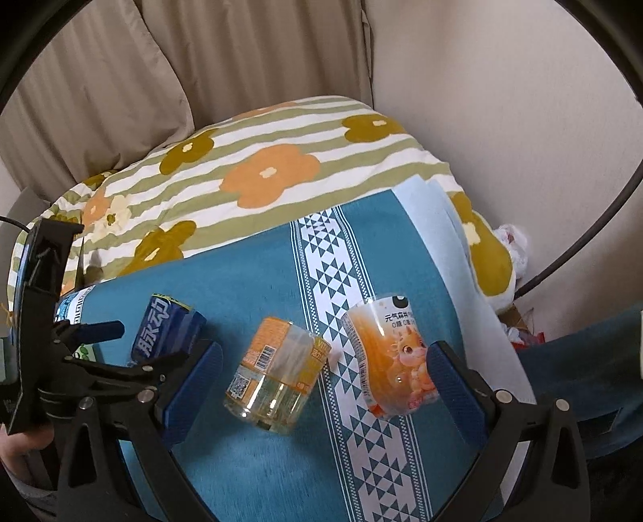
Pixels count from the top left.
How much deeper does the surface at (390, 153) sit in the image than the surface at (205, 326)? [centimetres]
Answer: 36.7 cm
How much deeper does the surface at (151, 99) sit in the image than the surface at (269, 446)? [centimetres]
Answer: 55.6 cm
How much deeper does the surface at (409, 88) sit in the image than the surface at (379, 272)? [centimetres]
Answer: 48.9 cm
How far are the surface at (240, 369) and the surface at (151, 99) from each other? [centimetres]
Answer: 129.4 cm
